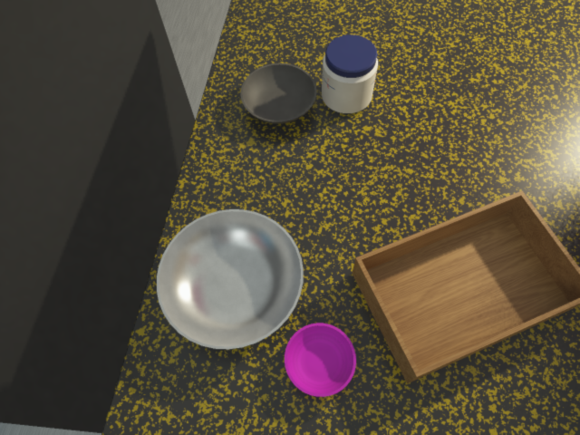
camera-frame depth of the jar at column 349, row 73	0.677 meters.
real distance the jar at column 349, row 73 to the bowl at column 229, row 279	0.338 meters.
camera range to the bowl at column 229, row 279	0.632 meters.
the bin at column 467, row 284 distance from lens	0.620 meters.
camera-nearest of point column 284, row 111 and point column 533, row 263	Point column 533, row 263.
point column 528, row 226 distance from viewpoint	0.627 meters.
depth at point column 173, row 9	1.809 meters.
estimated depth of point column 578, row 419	0.546 meters.
